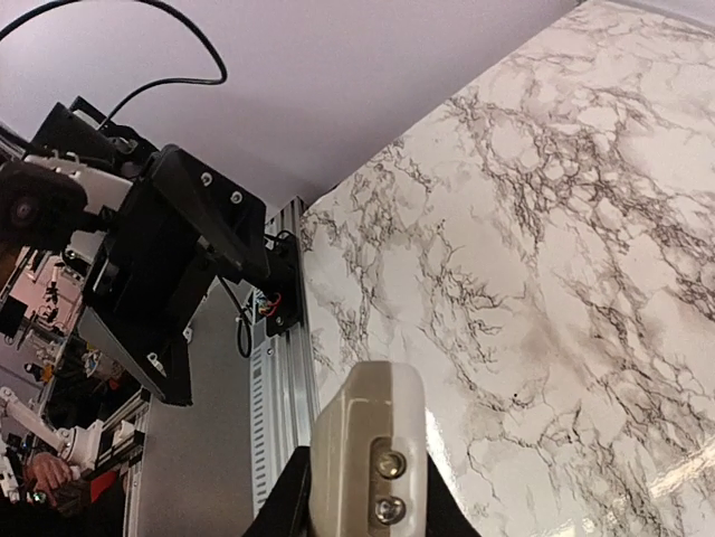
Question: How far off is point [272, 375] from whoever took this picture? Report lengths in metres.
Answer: 0.512

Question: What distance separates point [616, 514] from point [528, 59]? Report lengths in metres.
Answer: 0.605

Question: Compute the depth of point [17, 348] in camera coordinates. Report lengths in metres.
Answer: 2.347

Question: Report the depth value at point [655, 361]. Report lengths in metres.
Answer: 0.219

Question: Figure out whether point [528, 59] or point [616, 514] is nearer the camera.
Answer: point [616, 514]

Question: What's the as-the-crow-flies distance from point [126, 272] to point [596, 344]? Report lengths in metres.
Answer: 0.332

